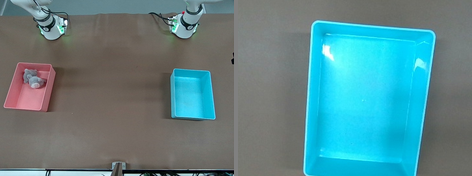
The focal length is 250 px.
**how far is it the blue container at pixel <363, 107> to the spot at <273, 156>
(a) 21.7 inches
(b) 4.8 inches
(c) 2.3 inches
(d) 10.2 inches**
d

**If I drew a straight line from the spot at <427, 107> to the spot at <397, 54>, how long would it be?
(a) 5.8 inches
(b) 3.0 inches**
a

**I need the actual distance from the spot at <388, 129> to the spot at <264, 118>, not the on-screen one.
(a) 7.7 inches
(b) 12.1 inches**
b

